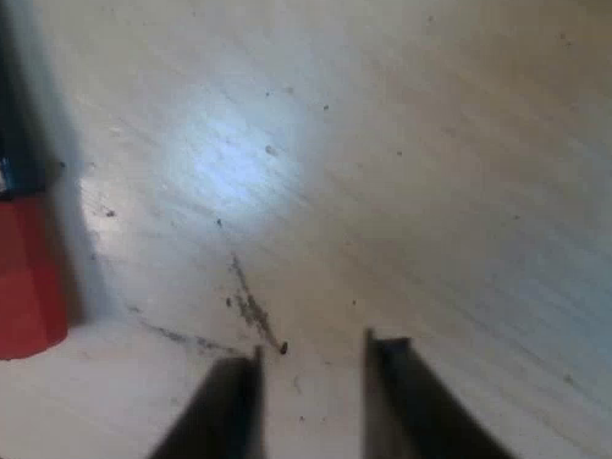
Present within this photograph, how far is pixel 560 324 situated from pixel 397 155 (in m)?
0.075

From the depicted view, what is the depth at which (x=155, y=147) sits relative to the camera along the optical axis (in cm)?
23.8

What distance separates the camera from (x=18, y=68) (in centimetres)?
23.6

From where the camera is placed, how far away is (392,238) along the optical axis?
0.785 ft

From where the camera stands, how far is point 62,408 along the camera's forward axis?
25.1 centimetres

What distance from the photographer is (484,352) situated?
24.3cm

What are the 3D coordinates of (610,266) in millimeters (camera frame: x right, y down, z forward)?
(96, 12, 238)

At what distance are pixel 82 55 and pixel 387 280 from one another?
120 mm

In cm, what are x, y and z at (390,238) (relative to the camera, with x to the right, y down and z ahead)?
(2.7, 0.3, 23.9)

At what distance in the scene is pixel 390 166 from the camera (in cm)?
23.6

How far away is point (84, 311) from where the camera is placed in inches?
9.69

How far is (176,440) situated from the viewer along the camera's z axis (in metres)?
0.089

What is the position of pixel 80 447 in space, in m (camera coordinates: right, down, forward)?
(-0.077, 0.074, 0.253)

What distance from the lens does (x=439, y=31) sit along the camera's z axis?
23.1 centimetres

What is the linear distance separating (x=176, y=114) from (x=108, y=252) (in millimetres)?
50

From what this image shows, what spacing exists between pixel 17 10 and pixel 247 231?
9.8 centimetres

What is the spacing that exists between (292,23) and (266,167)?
4.5 centimetres
